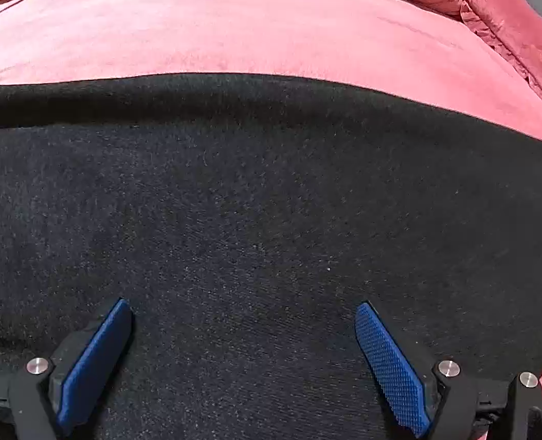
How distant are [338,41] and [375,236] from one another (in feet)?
1.014

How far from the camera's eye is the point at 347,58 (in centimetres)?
33.0

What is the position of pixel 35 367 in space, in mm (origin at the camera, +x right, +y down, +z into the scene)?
(-61, 40, 60)

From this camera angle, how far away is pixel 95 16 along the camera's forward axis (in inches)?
11.32

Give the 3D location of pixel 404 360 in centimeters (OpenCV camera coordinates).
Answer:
(4.0, 4.1, 8.1)

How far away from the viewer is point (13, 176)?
126 mm

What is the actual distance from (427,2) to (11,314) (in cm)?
114.3

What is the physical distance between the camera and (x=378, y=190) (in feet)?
0.569

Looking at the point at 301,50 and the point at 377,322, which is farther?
the point at 301,50

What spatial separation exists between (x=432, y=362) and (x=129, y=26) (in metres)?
0.382

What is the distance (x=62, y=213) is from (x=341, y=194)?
0.140 metres

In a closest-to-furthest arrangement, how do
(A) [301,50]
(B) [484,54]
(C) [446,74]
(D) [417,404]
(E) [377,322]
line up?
(D) [417,404] < (E) [377,322] < (A) [301,50] < (C) [446,74] < (B) [484,54]

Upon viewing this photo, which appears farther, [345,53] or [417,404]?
[345,53]

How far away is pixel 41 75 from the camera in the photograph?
209 millimetres

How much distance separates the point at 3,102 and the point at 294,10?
39.9 cm

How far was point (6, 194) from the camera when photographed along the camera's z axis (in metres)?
0.120

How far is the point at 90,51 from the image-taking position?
24.1 centimetres

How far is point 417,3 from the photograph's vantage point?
0.737 m

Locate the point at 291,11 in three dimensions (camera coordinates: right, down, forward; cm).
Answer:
(3.6, -29.8, 38.6)

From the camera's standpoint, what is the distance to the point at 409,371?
0.076 m

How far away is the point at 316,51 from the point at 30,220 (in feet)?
1.069

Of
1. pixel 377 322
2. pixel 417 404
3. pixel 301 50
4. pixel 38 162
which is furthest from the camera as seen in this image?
pixel 301 50

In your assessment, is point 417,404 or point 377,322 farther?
point 377,322
